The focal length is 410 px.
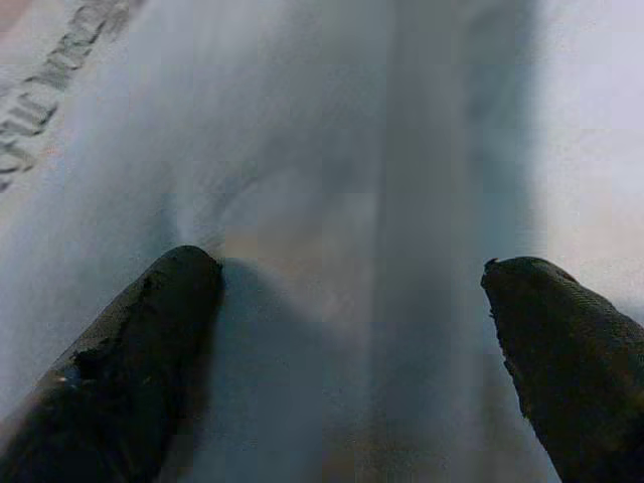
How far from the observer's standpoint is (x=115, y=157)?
11.0 centimetres

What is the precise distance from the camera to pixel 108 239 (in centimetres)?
10.0

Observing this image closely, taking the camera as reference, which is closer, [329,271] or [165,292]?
[165,292]

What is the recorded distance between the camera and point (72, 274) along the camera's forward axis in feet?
0.308

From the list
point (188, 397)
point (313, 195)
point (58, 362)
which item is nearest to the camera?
point (58, 362)

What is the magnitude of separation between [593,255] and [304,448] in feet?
0.361

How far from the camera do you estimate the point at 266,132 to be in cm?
11.8

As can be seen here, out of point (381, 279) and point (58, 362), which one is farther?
point (381, 279)

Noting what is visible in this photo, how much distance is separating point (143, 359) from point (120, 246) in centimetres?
4.2

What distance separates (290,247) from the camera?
11.2cm

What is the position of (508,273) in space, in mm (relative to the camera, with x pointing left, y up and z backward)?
(-43, -8, -92)

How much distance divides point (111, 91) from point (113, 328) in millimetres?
79

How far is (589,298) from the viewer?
0.074 meters

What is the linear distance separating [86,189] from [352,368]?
0.273 ft

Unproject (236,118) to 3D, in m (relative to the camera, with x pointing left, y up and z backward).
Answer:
(0.025, 0.035, -0.120)

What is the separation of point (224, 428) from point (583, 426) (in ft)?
0.229

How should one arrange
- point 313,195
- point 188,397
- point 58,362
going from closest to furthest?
1. point 58,362
2. point 188,397
3. point 313,195

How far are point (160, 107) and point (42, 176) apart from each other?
0.036 metres

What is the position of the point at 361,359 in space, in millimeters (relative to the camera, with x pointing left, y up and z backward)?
(-10, -29, -99)

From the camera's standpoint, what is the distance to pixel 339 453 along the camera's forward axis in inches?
3.58

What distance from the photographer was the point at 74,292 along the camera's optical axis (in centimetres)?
9.2

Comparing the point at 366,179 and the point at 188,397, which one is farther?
the point at 366,179

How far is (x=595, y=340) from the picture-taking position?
6.6 centimetres
